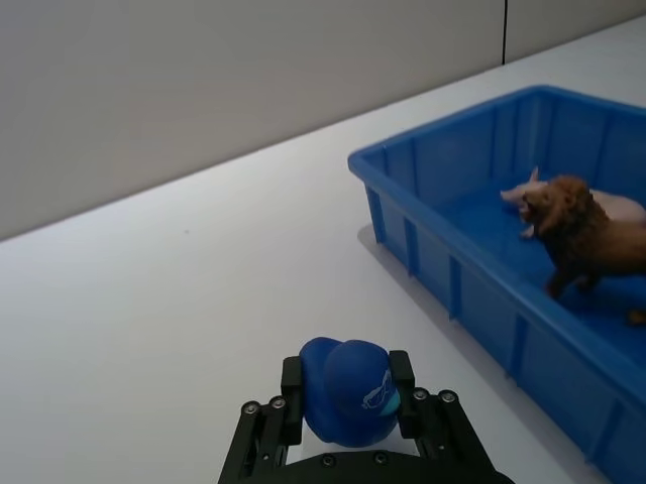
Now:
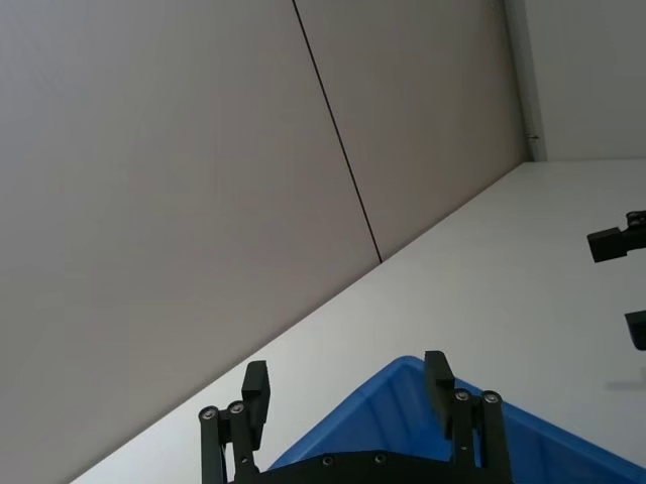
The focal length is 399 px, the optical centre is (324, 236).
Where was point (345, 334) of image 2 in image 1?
[455, 108]
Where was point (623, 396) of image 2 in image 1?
out of view
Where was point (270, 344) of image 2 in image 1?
[373, 110]
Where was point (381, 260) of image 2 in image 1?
[503, 62]
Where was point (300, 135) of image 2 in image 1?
out of view
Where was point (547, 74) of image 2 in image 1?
out of view
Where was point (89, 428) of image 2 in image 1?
[209, 128]
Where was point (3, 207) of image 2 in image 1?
out of view
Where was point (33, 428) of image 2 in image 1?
[168, 109]
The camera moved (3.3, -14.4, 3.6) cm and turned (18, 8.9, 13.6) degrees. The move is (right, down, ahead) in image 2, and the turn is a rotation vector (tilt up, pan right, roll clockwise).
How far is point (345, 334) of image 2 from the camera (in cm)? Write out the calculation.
Same point in image 1: (455, 108)
Lens distortion: small
Without the rotation = (455, 108) rotated by (-18, -8.9, -13.6) degrees = (368, 221)
Disparity in y = 221 − 334 = -113 px
Pixels from centre = 221 − 236 = -15 px
Depth = (focal length × move down − pixels from centre × move ahead) / disparity = (399 × (-14.4) − (-15) × 3.6) / (-113) = (-5745.6 − (-54)) / (-113) = -5691.6 / (-113) = 50.4 cm
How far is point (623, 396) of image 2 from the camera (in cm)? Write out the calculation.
Same point in image 1: out of view, so can't triangulate
Depth by eye ≈ 30.8 cm
